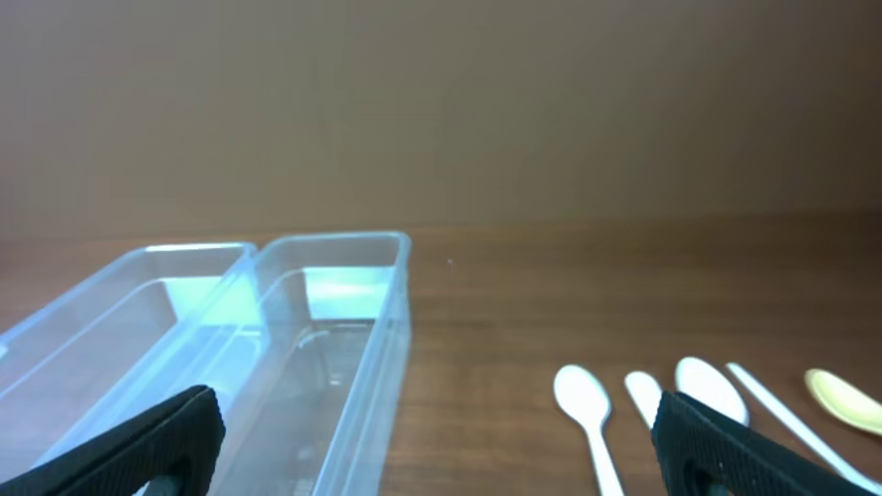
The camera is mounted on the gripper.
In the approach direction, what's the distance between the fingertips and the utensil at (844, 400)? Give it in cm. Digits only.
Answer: 16.0
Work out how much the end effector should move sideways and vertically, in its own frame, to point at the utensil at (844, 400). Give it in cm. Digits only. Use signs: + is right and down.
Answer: (27.5, 14.8)
